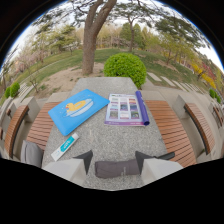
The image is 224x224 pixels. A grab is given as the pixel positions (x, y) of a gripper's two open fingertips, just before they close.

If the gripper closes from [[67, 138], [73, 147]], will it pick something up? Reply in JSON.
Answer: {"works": true}

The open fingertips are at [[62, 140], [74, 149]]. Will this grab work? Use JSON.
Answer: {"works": true}

